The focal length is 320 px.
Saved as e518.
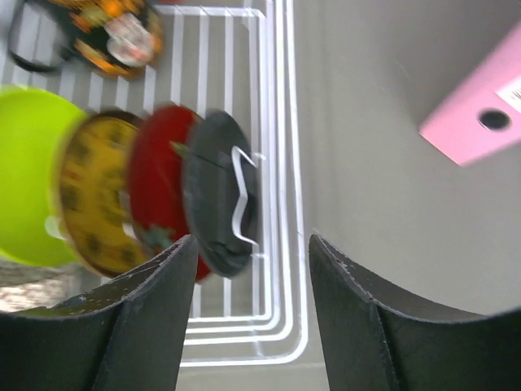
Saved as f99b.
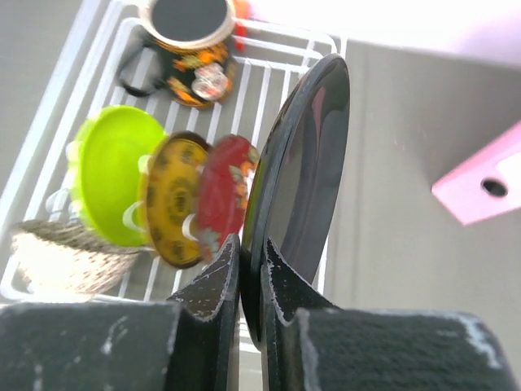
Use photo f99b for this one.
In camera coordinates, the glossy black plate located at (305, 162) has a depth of twenty centimetres.
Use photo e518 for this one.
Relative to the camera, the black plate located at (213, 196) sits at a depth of twenty-six centimetres.
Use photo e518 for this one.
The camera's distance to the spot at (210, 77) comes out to thirty-nine centimetres.
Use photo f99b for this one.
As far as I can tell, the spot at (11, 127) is forty-four centimetres from the camera.
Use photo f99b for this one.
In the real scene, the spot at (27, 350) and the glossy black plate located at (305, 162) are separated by eighteen centimetres, point to point.
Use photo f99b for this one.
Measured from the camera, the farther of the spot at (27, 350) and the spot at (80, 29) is the spot at (80, 29).
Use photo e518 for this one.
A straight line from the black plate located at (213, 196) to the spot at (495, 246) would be thirty-six centimetres long.
